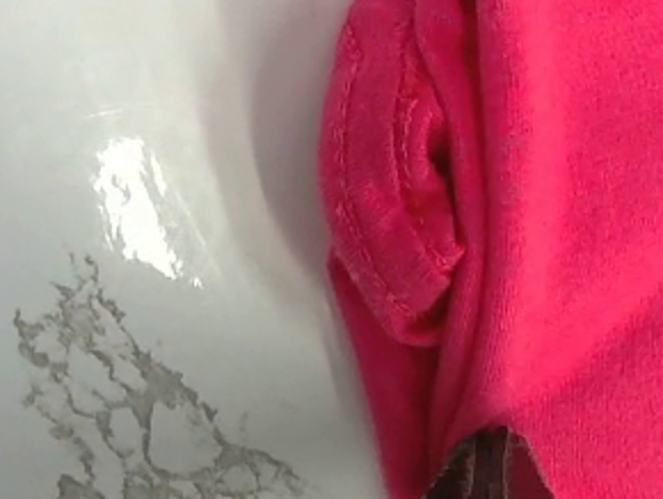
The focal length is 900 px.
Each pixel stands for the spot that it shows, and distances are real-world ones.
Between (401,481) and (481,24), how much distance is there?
7.1 centimetres

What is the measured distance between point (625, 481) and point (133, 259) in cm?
9.2

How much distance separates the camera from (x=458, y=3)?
0.121 meters

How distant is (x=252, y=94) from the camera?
0.118m

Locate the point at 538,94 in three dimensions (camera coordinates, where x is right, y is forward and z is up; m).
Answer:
(0.029, 0.123, 0.021)

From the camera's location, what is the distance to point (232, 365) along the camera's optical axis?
12.5 cm

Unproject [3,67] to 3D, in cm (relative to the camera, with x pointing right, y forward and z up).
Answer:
(-3.4, 10.4, 1.9)

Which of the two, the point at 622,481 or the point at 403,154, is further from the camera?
the point at 622,481

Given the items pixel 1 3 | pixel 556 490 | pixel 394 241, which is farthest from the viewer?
pixel 556 490

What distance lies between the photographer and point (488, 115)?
4.82 inches

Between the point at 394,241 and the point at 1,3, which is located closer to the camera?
the point at 1,3

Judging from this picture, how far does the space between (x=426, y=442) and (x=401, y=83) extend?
2.20 inches

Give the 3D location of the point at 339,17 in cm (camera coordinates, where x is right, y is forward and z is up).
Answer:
(0.2, 12.2, 3.0)

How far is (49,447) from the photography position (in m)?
0.115

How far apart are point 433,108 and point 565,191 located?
2.5 centimetres

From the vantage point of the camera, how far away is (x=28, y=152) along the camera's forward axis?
0.107 meters

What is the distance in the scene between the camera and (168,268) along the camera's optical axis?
11.8 cm

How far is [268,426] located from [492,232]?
0.139 ft

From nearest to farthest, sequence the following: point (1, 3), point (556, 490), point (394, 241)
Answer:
1. point (1, 3)
2. point (394, 241)
3. point (556, 490)

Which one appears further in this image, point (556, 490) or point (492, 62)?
point (556, 490)

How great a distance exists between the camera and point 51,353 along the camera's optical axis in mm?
113

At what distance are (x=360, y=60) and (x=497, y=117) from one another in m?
0.020

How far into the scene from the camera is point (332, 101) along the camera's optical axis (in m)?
0.121
